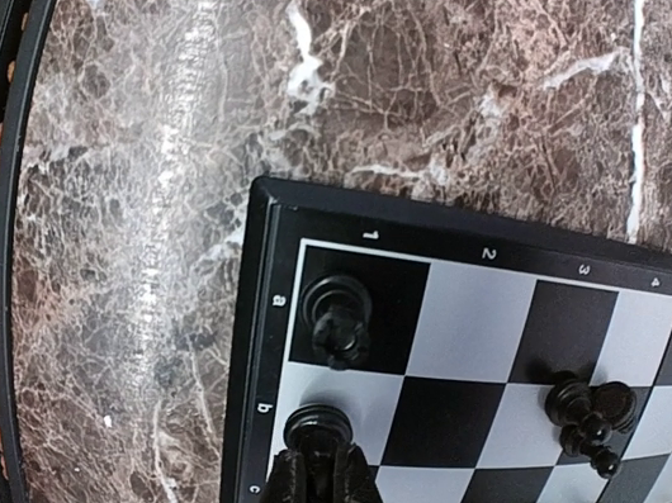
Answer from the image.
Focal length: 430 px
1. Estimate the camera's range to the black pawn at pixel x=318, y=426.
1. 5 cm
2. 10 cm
2. 10 cm
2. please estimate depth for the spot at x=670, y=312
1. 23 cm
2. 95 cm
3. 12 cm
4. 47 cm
3. 12 cm
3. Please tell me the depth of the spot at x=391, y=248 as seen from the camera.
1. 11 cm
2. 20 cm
1. 11 cm
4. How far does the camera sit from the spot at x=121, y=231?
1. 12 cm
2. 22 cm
1. 12 cm
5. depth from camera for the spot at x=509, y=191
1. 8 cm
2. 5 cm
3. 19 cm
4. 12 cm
4. 12 cm
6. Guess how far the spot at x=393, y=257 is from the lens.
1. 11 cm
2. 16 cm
1. 11 cm
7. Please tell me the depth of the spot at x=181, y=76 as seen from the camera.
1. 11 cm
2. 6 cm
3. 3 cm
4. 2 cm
1. 11 cm
